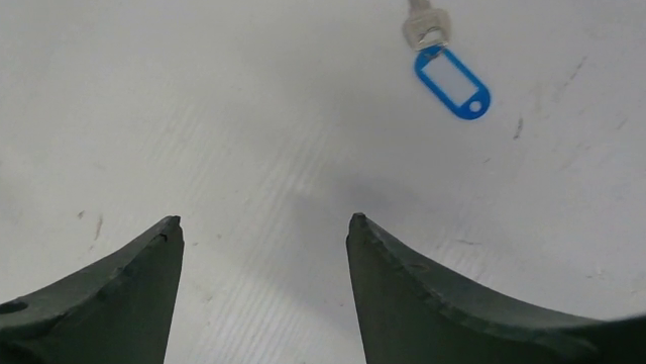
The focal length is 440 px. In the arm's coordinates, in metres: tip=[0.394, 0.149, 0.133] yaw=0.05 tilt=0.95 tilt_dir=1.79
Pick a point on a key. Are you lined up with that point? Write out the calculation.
Key: at (426, 26)
Spot straight below the gripper: (313, 211)
Gap right in the image ≈ 0.066 m
Gap up in the image ≈ 0.107 m
Image right, in the arm's axes = (cos(yaw), sin(yaw)) = (cos(0.05), sin(0.05)) = (0.999, 0.050)
Image up, in the arm's axes = (-sin(yaw), cos(yaw)) = (-0.050, 0.999)
Move = gap right × image right + gap up × image up = 0.066 × (0.999, 0.050) + 0.107 × (-0.050, 0.999) = (0.061, 0.110) m
New position = tip + move = (0.394, 0.149) + (0.061, 0.110) = (0.455, 0.259) m
Distance to move = √(0.061² + 0.110²) = 0.126 m
Lined up (within 0.02 m)? 0.126 ≥ 0.02, so no
